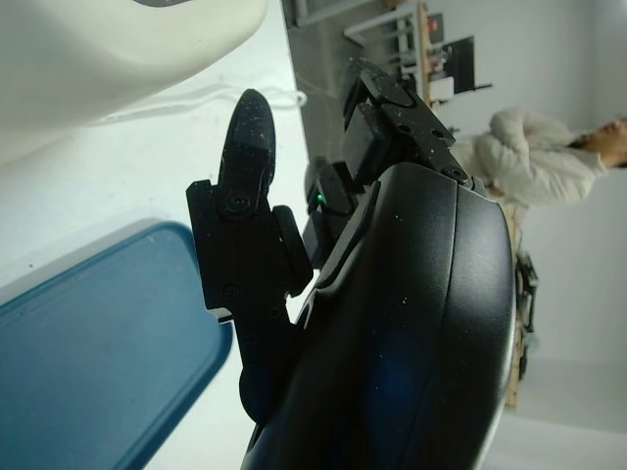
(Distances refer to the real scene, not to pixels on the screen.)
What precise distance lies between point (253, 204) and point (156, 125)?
0.231m

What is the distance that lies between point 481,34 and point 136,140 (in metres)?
4.736

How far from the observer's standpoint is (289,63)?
0.489m

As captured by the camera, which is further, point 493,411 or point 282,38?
point 282,38

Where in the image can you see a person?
(543, 158)

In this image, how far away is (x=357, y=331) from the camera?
0.198 feet

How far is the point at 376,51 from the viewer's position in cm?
381.1

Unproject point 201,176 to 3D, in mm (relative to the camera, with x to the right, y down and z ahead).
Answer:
(-107, -56, 309)

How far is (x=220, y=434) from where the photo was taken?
12.16 inches

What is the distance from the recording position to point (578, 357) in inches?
154.94

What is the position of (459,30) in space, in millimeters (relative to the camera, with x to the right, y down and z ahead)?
(1981, -2520, 3677)

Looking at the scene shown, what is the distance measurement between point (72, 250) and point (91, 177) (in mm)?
54

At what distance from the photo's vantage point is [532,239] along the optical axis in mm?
3770

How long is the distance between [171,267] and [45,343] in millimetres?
102

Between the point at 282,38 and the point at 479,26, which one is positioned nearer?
the point at 282,38

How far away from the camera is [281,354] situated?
2.86 inches

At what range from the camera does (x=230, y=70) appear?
0.358m

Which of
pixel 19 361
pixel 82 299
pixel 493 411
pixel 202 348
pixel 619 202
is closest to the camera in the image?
pixel 493 411
